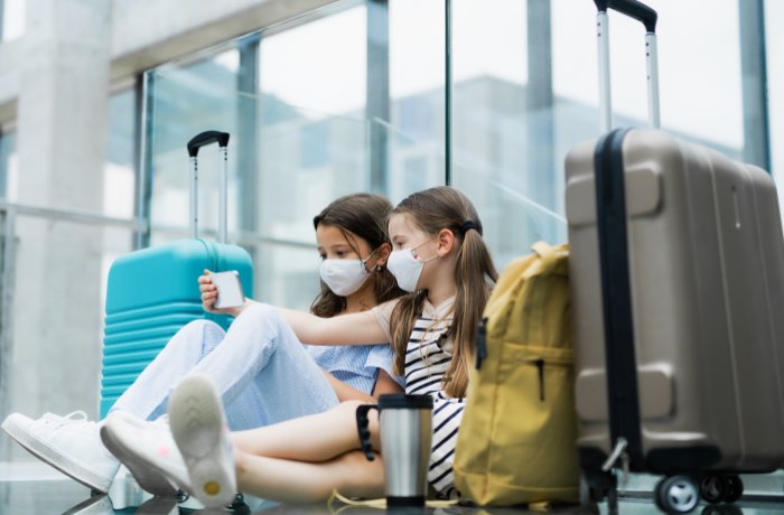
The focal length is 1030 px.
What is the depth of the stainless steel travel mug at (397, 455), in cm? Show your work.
Edges: (395, 393), (395, 507)
Real size across the line of sight ≈ 19.2 cm
Size in the image = 507 − 393 = 114 px
Distance from the camera = focal length × real size ÷ size in the image = 1030 × 19.2 ÷ 114 = 173.5 cm
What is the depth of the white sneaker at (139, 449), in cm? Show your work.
Edges: (117, 412), (185, 491)
Real size across the line of sight ≈ 17.6 cm
Size in the image = √((185 − 117)² + (491 − 412)²) = 104 px
Distance from the camera = focal length × real size ÷ size in the image = 1030 × 17.6 ÷ 104 = 174.3 cm
